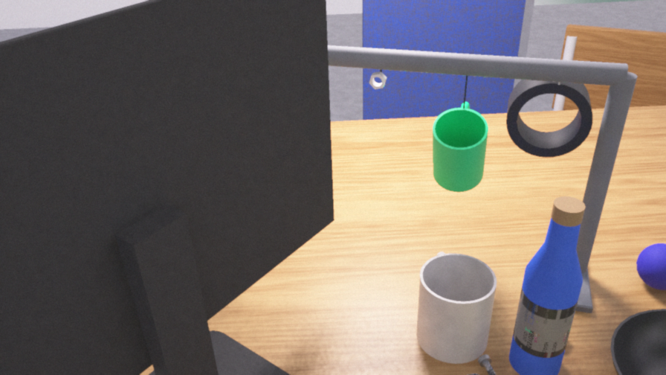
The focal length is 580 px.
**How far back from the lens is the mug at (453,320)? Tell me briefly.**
In this image, the depth of the mug at (453,320) is roughly 0.675 meters.

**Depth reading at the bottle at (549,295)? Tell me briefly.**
The depth of the bottle at (549,295) is 0.617 meters.

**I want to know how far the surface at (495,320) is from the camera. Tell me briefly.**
The distance between the lens and the surface at (495,320) is 0.771 meters.

